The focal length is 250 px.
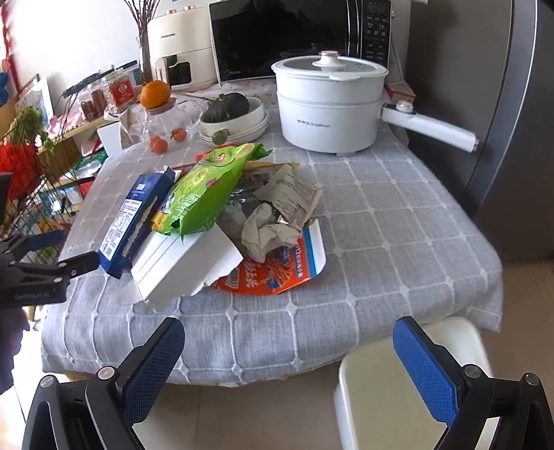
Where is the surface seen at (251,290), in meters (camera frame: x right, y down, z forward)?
(-0.031, 0.079, 0.293)

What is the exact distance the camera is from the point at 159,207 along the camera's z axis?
12.68 inches

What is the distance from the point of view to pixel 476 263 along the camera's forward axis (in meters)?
0.277

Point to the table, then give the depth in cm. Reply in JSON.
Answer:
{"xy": [390, 222], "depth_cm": 35.3}

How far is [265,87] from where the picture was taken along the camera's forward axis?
0.629 meters

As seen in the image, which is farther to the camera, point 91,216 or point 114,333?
point 91,216

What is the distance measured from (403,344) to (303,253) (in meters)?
0.205

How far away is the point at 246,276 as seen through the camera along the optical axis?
1.000 ft

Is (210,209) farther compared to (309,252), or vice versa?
(309,252)

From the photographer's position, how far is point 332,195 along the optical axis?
40.6 cm

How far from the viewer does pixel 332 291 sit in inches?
11.23

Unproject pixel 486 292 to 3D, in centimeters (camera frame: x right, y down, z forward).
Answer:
(30.0, 9.0, 25.8)

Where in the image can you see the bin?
(374, 417)

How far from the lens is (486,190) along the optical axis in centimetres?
40.2

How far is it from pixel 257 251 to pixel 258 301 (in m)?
0.059

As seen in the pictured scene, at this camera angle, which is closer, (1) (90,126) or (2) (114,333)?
(2) (114,333)

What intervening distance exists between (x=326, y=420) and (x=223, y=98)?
29.25 inches

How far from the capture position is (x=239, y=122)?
0.500 metres

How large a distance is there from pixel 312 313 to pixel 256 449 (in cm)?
38.8
